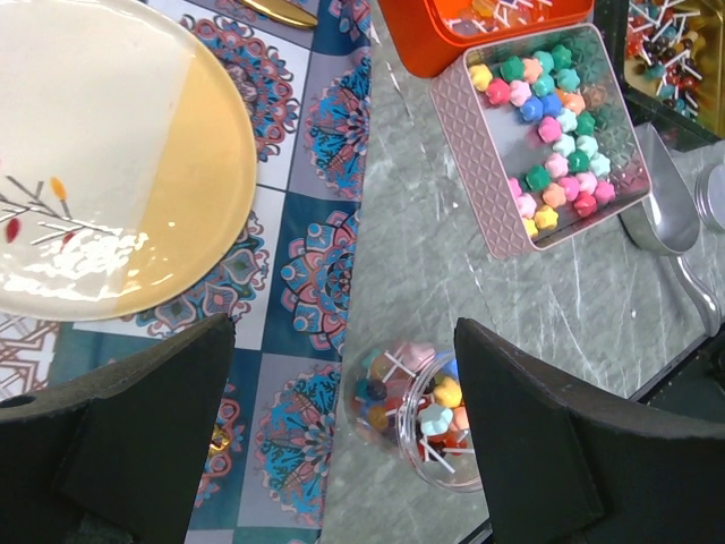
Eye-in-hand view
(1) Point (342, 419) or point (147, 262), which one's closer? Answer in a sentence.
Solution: It's point (147, 262).
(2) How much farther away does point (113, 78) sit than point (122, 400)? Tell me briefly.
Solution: 19.6 centimeters farther.
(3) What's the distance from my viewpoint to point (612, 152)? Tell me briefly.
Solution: Looks like 44.0 centimeters.
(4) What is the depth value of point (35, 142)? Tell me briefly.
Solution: Maybe 25.9 centimeters.
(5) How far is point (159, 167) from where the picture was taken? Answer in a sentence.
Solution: It's about 28.4 centimeters away.
